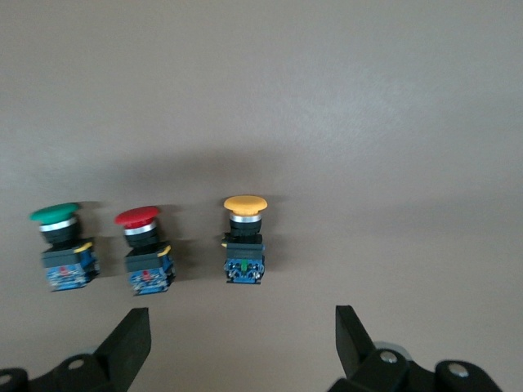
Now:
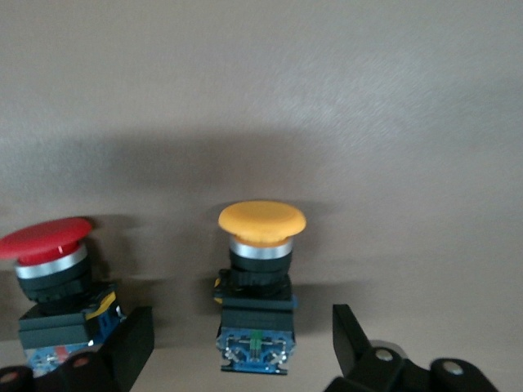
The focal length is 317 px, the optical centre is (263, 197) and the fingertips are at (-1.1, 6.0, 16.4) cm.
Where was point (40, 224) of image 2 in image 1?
[133, 209]
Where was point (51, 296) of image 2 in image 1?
[141, 244]
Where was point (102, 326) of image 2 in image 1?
[164, 262]
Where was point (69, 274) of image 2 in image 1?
[149, 234]
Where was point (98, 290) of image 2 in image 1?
[161, 244]
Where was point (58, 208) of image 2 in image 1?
[138, 201]
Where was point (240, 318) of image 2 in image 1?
[235, 253]
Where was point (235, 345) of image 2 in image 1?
[234, 268]
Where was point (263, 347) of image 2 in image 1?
[248, 269]
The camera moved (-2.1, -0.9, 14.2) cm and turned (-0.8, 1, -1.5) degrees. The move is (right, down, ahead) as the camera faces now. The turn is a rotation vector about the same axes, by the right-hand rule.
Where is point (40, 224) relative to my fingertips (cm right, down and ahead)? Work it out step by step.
Same point in image 1: (133, 209)
Lens distortion: small
Corrected for the turn = (133, 209) rotated by (0.8, -1, 1.5) degrees = (126, 201)
Disparity in x = 126 − 40 = 86 px
Pixels from centre = 126 − 263 = -137 px
Depth = (focal length × move right − pixels from centre × move ahead) / disparity = (317 × (-2.1) − (-137) × 14.2) / 86 = (-665.7 − (-1945.4)) / 86 = 1279.7 / 86 = 14.9 cm
Right of the camera = (x − centre x) × depth / focal length = (40 − 263) × 14.9 / 317 = -10.5 cm
Down from the camera = (y − centre y) × depth / focal length = (224 − 197) × 14.9 / 317 = 1.3 cm
Offset = (right, down, depth) − fingertips = (-10.5, 1.3, 14.9) − (-1.1, 6.0, 16.4) = (-9.4, -4.7, -1.5) cm
Between the fingers? no
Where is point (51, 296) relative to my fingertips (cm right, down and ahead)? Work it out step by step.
Same point in image 1: (141, 244)
Lens distortion: small
Corrected for the turn = (141, 244) rotated by (0.8, -1, 1.5) degrees = (134, 237)
Disparity in x = 134 − 51 = 83 px
Pixels from centre = 134 − 263 = -129 px
Depth = (focal length × move right − pixels from centre × move ahead) / disparity = (317 × (-2.1) − (-129) × 14.2) / 83 = (-665.7 − (-1831.8)) / 83 = 1166.1 / 83 = 14.0 cm
Right of the camera ≈ -9.5 cm
Down from the camera ≈ 4.5 cm
Offset = (right, down, depth) − fingertips = (-9.5, 4.5, 14.0) − (-1.1, 6.0, 16.4) = (-8.4, -1.5, -2.4) cm
Between the fingers? no
